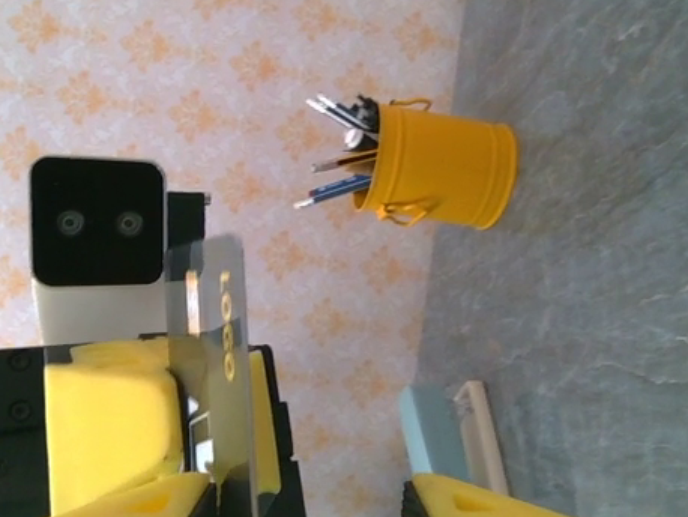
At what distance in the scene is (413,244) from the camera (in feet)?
2.306

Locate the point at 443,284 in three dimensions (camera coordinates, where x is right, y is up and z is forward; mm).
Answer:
(101, -27, 603)

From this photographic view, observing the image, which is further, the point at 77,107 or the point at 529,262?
the point at 77,107

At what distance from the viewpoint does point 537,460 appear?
397 millimetres

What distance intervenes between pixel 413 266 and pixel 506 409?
0.279 meters

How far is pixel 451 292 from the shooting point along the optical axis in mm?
583

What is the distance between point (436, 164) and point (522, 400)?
19.1 cm

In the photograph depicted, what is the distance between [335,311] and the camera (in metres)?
0.684

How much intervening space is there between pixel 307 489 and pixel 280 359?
0.512 feet

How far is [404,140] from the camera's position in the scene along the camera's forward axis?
1.540ft

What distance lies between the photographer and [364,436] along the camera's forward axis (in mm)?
689

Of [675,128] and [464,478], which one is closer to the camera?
[675,128]

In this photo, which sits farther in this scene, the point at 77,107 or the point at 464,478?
the point at 77,107

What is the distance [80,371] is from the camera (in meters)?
0.120

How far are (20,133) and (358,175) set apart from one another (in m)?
0.380

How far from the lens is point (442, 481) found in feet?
0.280

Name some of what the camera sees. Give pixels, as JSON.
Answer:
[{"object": "card", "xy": [217, 359]}]

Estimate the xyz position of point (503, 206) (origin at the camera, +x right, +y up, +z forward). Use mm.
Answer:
(132, 42, 495)
